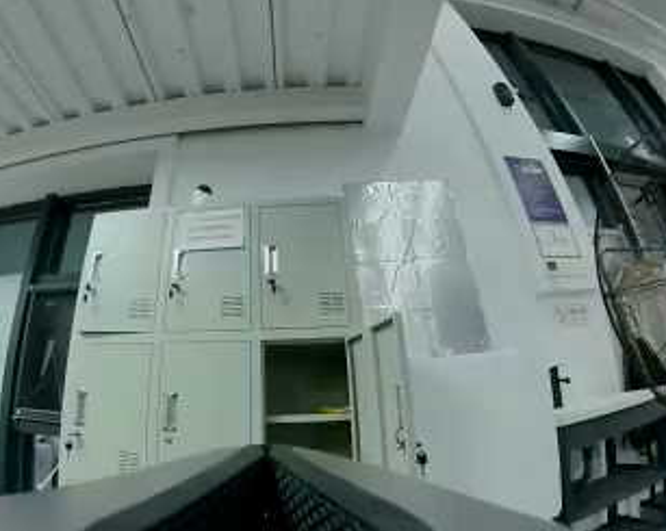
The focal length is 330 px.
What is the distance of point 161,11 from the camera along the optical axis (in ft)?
4.156

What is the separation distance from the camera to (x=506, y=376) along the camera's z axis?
33.53 inches

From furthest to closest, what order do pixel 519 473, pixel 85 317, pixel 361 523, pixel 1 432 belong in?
pixel 1 432 > pixel 85 317 > pixel 519 473 > pixel 361 523

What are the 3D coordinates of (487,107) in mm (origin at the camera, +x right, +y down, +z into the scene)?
(1051, -1065, 2086)

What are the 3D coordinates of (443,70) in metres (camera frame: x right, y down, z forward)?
(0.829, -1.413, 2.232)

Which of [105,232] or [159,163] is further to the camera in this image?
[159,163]

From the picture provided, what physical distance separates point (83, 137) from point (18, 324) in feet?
4.035

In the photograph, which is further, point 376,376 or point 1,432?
point 1,432

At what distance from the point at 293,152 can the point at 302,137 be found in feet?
0.418

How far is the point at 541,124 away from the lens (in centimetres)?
271.6

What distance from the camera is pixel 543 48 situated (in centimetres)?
327.3

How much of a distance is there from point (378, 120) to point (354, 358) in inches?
56.60

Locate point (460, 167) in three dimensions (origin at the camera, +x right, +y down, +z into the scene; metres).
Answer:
(0.721, -0.548, 1.813)

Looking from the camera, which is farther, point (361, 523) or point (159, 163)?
point (159, 163)

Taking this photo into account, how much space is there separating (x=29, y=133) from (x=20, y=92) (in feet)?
1.149

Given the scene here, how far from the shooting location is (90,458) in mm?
663

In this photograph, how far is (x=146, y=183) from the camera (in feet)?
6.474

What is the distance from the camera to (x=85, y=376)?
760mm

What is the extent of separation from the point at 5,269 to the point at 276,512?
2796 mm

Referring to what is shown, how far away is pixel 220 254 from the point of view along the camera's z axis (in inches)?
38.40

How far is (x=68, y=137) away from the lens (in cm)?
161.6

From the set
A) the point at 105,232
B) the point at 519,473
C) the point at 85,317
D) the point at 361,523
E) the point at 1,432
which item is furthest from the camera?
the point at 1,432

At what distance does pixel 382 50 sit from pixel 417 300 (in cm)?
116.9
